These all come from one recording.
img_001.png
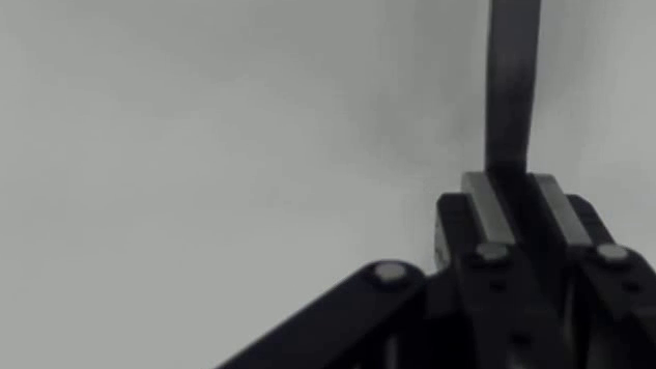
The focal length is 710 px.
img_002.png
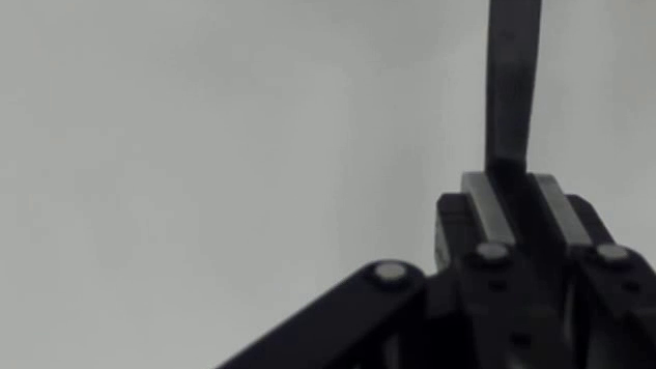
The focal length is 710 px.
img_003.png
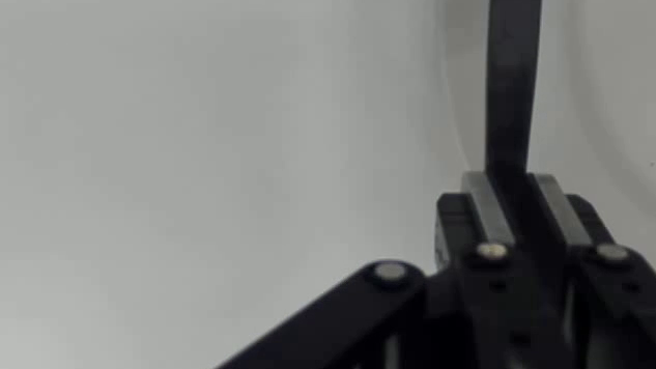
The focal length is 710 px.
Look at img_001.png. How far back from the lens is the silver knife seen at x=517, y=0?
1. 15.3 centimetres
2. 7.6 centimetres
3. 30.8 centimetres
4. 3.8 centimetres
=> 1.
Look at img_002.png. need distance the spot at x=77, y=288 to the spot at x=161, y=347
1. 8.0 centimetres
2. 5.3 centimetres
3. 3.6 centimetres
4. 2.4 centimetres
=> 3.
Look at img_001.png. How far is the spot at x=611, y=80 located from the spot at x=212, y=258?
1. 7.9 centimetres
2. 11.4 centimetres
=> 2.
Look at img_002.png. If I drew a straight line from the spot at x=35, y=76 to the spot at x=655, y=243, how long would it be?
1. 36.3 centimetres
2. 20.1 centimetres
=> 2.
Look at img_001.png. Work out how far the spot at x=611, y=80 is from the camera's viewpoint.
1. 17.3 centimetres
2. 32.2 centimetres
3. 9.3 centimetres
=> 1.
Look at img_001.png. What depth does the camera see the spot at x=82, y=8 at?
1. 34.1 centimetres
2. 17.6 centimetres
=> 2.
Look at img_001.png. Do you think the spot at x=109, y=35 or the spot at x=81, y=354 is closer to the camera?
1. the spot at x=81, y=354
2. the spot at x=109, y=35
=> 2.
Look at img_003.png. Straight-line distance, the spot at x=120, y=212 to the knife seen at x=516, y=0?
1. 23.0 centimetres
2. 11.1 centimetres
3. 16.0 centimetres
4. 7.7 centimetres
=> 3.
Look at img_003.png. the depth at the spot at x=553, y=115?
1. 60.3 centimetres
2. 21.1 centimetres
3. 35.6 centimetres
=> 2.
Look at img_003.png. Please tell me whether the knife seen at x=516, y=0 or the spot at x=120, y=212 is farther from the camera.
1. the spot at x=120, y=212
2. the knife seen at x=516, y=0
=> 1.
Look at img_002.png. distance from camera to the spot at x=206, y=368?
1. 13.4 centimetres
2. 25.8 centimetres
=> 2.
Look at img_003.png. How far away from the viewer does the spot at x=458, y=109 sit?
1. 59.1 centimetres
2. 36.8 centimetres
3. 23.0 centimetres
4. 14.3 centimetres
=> 3.
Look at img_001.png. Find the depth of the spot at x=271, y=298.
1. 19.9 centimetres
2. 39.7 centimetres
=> 1.
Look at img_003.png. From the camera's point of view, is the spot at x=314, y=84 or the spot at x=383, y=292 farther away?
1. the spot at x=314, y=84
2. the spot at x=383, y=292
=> 1.
